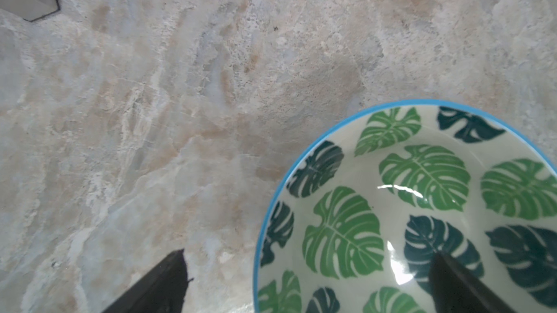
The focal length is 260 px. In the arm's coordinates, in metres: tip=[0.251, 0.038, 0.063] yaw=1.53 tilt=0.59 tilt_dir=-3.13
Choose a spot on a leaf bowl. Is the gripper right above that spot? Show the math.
Leaf bowl: at (430, 191)
Going straight down, the gripper lands at: (308, 242)
Error right in the image ~ 0.064 m
Error up in the image ~ 0.019 m
Image right, in the arm's axes = (cos(yaw), sin(yaw)) = (cos(1.53), sin(1.53)) = (0.041, 0.999)
Image up, in the arm's axes = (-sin(yaw), cos(yaw)) = (-0.999, 0.041)
Move = error right * image right + error up * image up = 0.064 * (0.041, 0.999) + 0.019 * (-0.999, 0.041) = (-0.016, 0.065) m
New position = tip + move = (0.251, 0.038) + (-0.016, 0.065) = (0.235, 0.103) m
Length of the move = sqrt((-0.016)**2 + 0.065**2) = 0.067 m
Lined up (within 0.02 m)? 0.067 >= 0.02, so no
